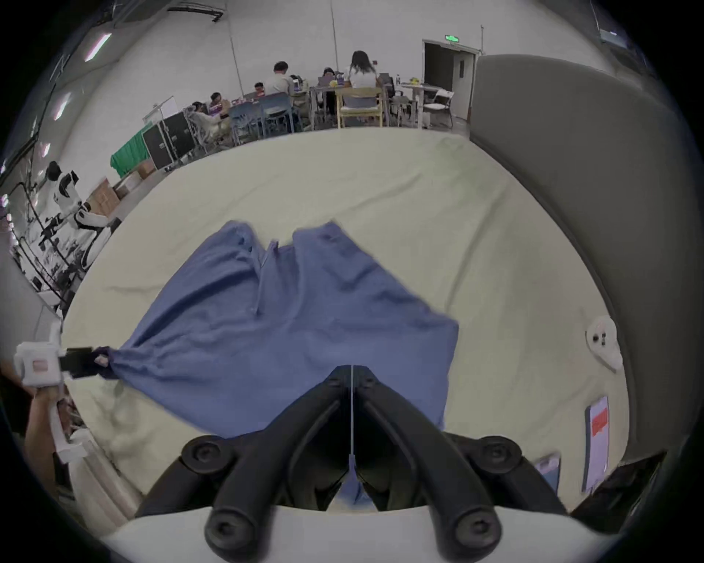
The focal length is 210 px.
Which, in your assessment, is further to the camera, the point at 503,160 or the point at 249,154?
the point at 249,154

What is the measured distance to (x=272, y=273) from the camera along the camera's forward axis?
326mm

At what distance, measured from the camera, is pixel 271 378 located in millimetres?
227

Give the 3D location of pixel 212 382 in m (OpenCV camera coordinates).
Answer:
(-0.187, 0.136, 0.220)

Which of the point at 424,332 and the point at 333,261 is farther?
the point at 333,261

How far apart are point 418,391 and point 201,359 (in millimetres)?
294

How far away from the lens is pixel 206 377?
22.3 centimetres

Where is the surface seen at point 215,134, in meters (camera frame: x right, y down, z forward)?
(-2.304, -2.500, 2.439)

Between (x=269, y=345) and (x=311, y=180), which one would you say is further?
(x=311, y=180)

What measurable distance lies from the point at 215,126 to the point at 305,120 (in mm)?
1578

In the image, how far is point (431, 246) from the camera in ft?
1.14

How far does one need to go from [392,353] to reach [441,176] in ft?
1.69

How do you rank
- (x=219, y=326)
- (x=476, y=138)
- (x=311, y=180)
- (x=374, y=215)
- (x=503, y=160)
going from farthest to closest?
1. (x=476, y=138)
2. (x=503, y=160)
3. (x=311, y=180)
4. (x=374, y=215)
5. (x=219, y=326)

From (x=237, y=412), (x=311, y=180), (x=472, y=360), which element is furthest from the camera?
(x=311, y=180)

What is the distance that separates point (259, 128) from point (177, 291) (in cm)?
327.4

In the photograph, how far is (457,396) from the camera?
0.677ft

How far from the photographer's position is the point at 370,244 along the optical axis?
356mm

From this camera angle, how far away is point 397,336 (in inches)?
9.92

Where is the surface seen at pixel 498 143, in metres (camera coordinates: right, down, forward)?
(0.619, -0.582, 0.605)

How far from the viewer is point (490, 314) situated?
265mm

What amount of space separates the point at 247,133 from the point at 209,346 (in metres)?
4.33

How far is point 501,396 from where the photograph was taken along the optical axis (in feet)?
0.64

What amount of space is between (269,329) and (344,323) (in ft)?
0.34
